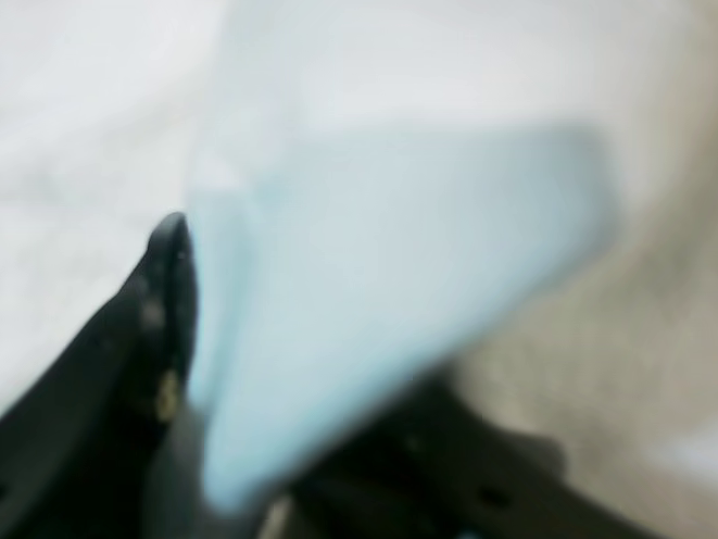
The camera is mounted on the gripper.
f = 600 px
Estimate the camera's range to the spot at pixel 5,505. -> Roughly 5.1 centimeters
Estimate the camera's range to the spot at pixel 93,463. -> Roughly 6.2 centimeters
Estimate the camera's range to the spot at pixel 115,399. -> Roughly 6.9 centimeters
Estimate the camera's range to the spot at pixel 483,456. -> Roughly 6.9 centimeters
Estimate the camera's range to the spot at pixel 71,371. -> Roughly 7.3 centimeters
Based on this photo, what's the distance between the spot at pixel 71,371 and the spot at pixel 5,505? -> Roughly 2.4 centimeters
